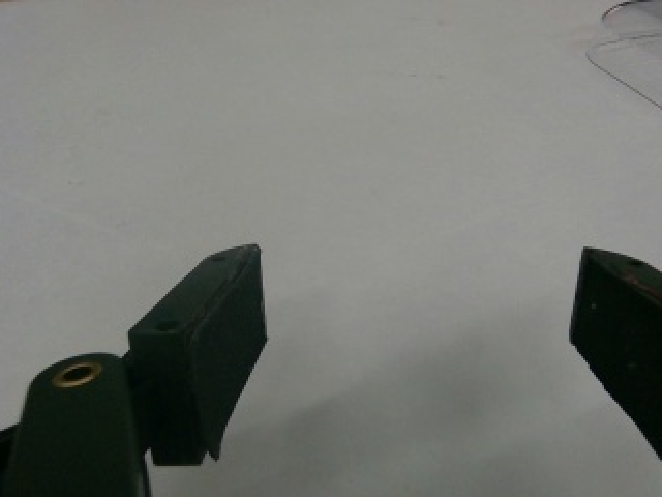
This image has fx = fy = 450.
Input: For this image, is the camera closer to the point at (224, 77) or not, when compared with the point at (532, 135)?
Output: no
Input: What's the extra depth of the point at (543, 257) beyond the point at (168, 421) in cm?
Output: 13.3 cm
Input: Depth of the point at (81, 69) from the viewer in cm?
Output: 31.9 cm
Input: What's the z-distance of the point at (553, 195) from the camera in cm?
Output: 23.0 cm
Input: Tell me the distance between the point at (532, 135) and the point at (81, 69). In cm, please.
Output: 30.1 cm
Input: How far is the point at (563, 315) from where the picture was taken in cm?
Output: 18.3 cm
